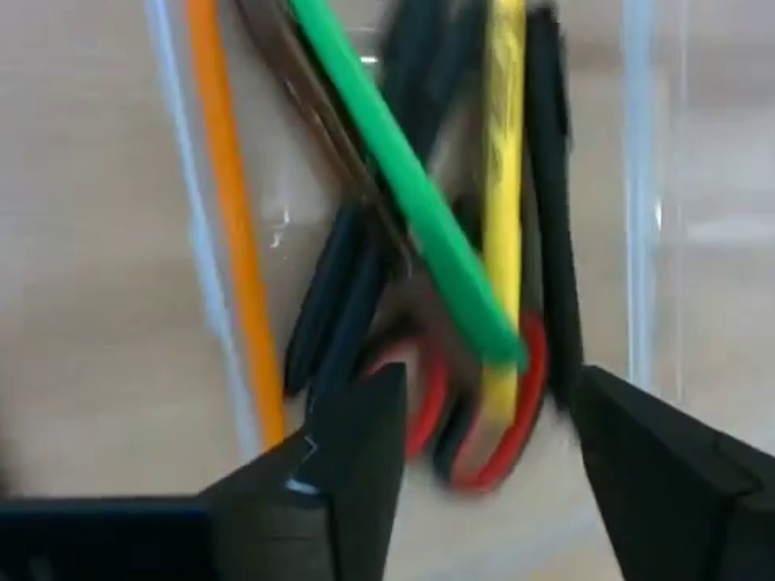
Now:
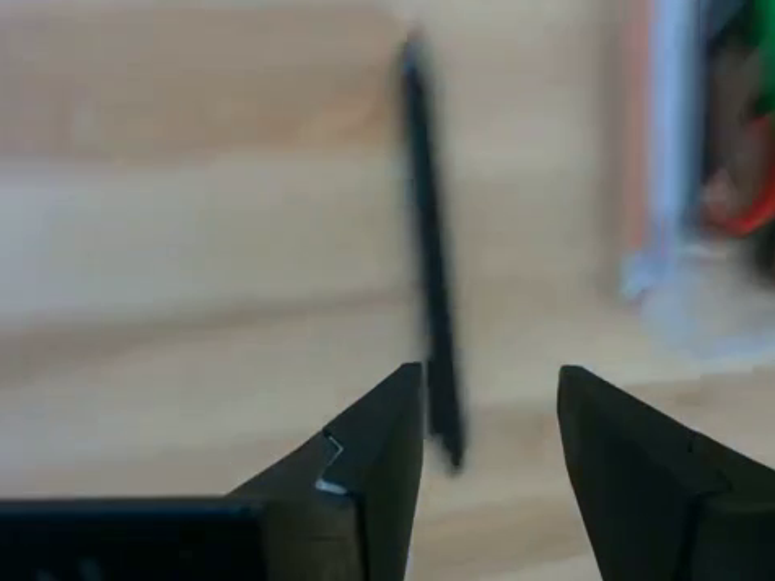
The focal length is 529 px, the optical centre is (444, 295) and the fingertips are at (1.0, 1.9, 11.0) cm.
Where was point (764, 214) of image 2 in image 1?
[425, 429]
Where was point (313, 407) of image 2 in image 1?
out of view
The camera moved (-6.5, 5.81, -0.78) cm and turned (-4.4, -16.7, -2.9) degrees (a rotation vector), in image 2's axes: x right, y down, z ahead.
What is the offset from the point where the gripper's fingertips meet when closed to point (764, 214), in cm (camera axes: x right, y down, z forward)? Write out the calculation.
Match in image 1: (425, 429)
Lens distortion: small
Without the rotation = (425, 429) rotated by (4.4, 16.7, 2.9) degrees = (575, 393)
Parallax in x = 575 - 764 = -189 px
Pixels from centre = 575 - 444 = 131 px
Depth = (focal length * move right - pixels from centre * move ahead) / parallax = (529 * (-6.5) - 131 * (-0.78)) / (-189) = (-3438.5 - (-102.18)) / (-189) = -3336.32 / (-189) = 17.7 cm
Right of the camera = (x - centre x) * depth / focal length = (764 - 444) * 17.7 / 529 = 10.7 cm
Down from the camera = (y - centre y) * depth / focal length = (214 - 295) * 17.7 / 529 = -2.7 cm
From the fingertips = (right, down, depth) - fingertips = (10.7, -2.7, 17.7) - (1.0, 1.9, 11.0) = (9.7, -4.6, 6.7) cm
Between the fingers? no
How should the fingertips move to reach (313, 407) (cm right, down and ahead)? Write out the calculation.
Match in image 1: out of view, so can't triangulate
Depth by eye ~ 19.2 cm
Right of the camera = (x - centre x) * depth / focal length = (313 - 444) * 19.2 / 529 = -4.8 cm
Down from the camera = (y - centre y) * depth / focal length = (407 - 295) * 19.2 / 529 = 4.1 cm
From the fingertips = (right, down, depth) - fingertips = (-4.8, 4.1, 19.2) - (1.0, 1.9, 11.0) = (-5.8, 2.2, 8.2) cm
Between the fingers? no
